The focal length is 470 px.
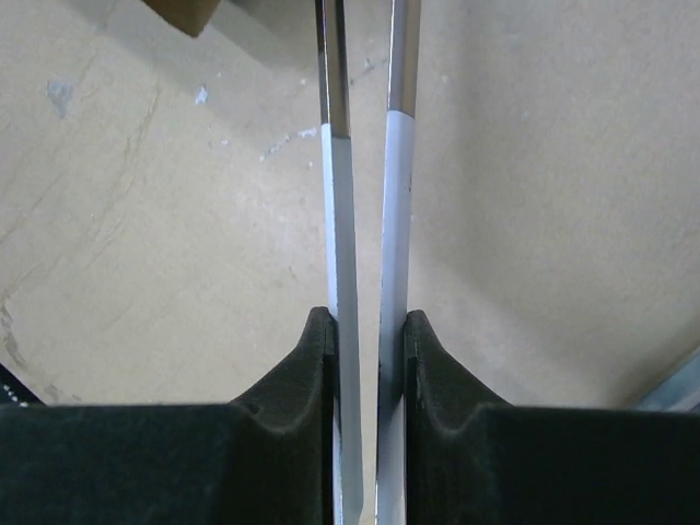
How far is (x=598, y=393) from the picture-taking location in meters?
0.181

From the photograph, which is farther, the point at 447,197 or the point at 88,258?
the point at 88,258

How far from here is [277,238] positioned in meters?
0.218

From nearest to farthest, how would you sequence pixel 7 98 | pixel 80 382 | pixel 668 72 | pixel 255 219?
pixel 668 72
pixel 255 219
pixel 7 98
pixel 80 382

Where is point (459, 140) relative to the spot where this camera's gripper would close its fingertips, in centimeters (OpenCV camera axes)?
(3.5, -6.5, 3.0)

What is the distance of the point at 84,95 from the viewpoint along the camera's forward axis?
0.238 meters

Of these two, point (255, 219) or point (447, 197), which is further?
point (255, 219)

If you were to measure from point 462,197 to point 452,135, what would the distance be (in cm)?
2.4

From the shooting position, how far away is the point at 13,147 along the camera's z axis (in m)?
0.263

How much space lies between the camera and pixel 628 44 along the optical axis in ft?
0.501

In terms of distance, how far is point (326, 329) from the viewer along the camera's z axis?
12.2 centimetres

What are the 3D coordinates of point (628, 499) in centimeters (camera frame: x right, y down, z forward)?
(1.8, 1.6, 3.0)

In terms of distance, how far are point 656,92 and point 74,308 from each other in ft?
0.980

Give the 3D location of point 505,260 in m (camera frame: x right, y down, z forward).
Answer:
(0.062, -0.001, 0.183)

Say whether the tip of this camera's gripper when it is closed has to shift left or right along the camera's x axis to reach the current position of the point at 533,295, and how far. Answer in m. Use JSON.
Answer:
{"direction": "right", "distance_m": 0.065}

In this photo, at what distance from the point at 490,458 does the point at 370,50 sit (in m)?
0.178

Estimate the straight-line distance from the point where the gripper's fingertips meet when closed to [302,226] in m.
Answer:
0.076

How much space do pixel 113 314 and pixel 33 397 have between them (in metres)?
0.102

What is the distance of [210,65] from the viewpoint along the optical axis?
21.0 cm

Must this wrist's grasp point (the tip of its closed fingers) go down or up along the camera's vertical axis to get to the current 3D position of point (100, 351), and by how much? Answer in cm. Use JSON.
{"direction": "down", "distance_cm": 3.3}

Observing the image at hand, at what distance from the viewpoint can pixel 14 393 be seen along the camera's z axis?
311mm

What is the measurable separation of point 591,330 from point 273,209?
14.2 cm

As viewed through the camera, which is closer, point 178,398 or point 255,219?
point 255,219

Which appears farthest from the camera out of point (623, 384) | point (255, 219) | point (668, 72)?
point (255, 219)

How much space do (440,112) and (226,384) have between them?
6.69 inches

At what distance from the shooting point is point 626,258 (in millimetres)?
167

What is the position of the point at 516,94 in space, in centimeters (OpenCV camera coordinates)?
(6.1, -6.1, 16.9)
